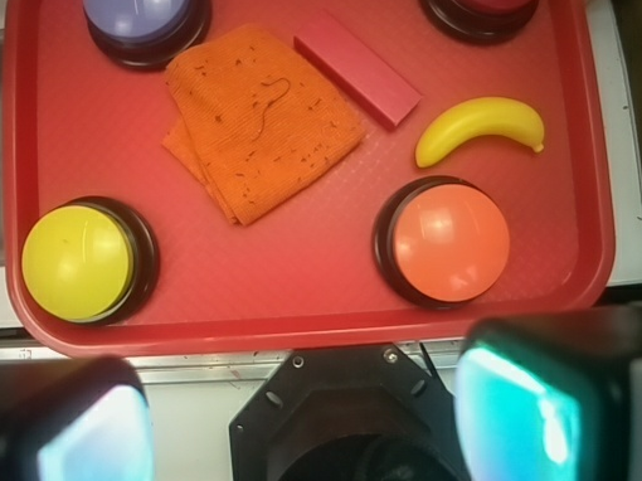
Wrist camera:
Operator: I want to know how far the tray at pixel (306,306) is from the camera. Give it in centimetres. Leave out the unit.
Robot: 27.9
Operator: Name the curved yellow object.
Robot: It is a banana, which looks like a toy one.
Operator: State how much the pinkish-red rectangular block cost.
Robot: I can't tell what the block cost from a photo.
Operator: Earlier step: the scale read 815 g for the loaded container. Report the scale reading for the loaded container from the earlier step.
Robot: The scale read 815 g for the loaded container.
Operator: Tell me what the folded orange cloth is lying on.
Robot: The folded orange cloth is lying on a red tray.
